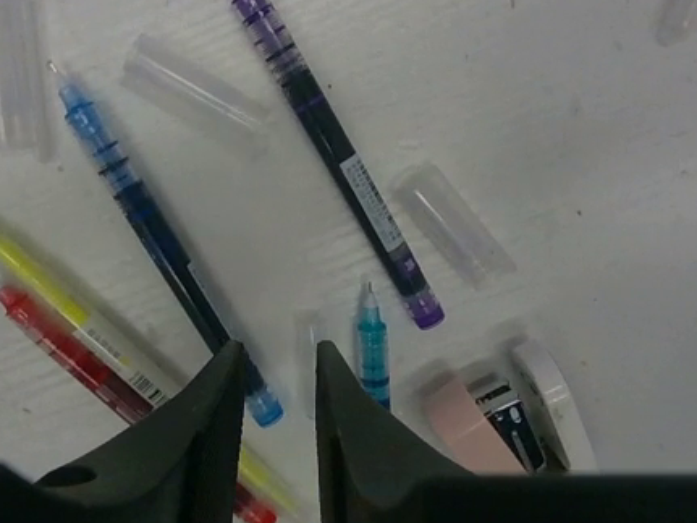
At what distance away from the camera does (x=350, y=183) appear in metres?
0.18

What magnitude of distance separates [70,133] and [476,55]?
0.386 ft

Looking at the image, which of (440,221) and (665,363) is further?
(665,363)

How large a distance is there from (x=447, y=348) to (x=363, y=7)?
0.351 feet

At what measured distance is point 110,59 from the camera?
17.1 centimetres

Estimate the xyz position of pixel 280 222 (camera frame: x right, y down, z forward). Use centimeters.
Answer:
(-2.1, -1.2, 18.9)

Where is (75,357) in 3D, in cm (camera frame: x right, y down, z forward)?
(-8.3, 2.9, 18.5)

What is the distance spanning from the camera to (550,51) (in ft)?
0.61

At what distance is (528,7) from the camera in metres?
0.18

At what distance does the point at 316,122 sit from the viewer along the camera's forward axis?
0.578ft

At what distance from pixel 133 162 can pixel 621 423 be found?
7.23 inches

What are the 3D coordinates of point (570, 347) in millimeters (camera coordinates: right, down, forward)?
(73, 28, 212)

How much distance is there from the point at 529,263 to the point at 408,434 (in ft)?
0.40

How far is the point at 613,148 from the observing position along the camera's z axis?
0.20 metres

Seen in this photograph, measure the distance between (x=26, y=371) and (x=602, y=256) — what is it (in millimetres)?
186

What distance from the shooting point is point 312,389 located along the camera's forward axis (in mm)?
205

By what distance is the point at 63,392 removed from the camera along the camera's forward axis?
0.19m

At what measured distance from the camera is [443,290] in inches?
7.92

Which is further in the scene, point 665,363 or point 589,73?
point 665,363

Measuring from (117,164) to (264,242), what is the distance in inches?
1.88

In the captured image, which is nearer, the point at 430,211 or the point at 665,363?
the point at 430,211
